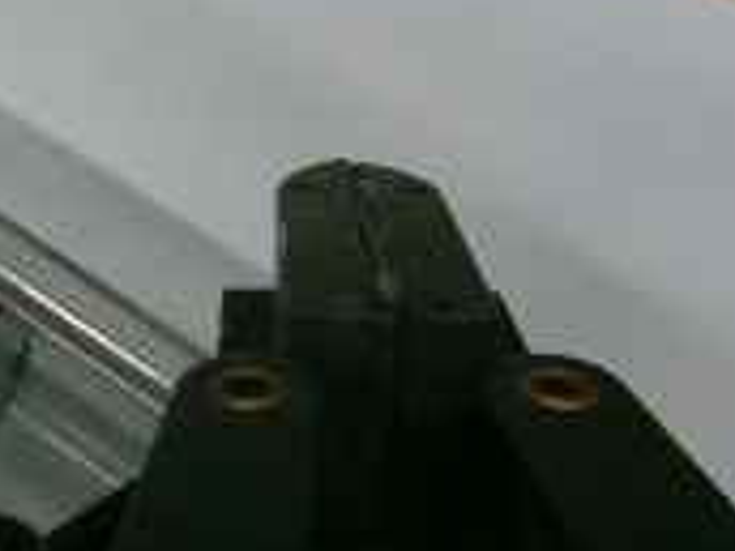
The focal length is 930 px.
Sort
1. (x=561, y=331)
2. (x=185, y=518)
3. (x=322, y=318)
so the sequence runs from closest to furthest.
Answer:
(x=185, y=518) → (x=322, y=318) → (x=561, y=331)

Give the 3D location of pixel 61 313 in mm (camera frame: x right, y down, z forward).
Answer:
(-50, 6, 148)

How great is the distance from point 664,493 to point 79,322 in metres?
0.11

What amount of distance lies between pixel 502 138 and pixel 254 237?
46 mm

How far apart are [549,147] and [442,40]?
2.7 centimetres

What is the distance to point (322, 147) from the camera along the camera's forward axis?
0.16m

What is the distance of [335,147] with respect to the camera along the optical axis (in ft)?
0.53

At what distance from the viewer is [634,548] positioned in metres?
0.06

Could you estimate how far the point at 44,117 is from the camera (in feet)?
0.52

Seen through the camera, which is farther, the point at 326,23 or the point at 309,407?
the point at 326,23

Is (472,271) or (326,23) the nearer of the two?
(472,271)

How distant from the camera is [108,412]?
5.69 inches

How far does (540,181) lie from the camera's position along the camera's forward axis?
0.16m

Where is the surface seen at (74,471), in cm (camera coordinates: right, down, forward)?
(-4.5, 3.0, 14.1)

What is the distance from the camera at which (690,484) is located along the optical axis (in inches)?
2.57

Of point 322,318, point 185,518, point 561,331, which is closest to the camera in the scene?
point 185,518

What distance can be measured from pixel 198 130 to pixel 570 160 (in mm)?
64

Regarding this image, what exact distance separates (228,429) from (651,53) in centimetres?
13.0

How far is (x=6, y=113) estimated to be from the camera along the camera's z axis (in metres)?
0.16

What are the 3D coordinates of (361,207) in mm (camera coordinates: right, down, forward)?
(-1, -8, 101)

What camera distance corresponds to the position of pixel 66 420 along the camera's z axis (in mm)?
144
